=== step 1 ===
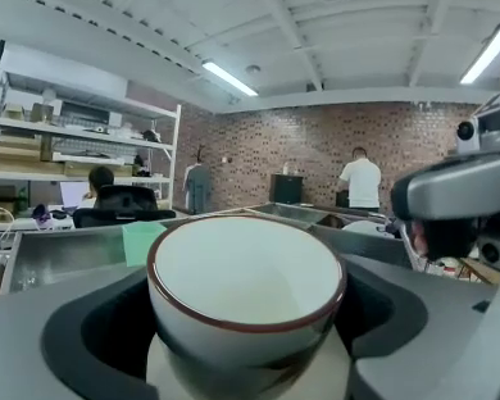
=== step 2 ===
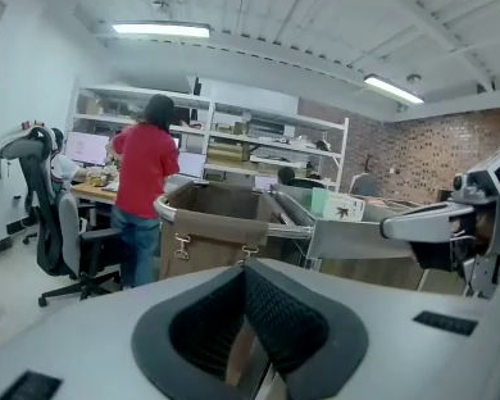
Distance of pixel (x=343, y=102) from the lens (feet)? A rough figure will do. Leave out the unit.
10
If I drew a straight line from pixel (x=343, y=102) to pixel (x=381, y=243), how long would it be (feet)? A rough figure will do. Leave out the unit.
12
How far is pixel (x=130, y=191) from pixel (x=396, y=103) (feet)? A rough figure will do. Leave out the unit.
16
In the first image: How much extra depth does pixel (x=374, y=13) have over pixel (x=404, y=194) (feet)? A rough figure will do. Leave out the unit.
4
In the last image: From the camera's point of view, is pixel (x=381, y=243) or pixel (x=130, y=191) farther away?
pixel (x=130, y=191)
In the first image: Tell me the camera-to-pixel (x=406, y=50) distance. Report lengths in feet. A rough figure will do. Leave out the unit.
5
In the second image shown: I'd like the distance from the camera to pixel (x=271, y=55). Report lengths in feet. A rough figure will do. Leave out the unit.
7
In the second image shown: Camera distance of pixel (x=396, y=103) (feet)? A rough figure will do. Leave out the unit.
11
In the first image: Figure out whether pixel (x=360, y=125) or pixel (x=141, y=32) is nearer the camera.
pixel (x=141, y=32)
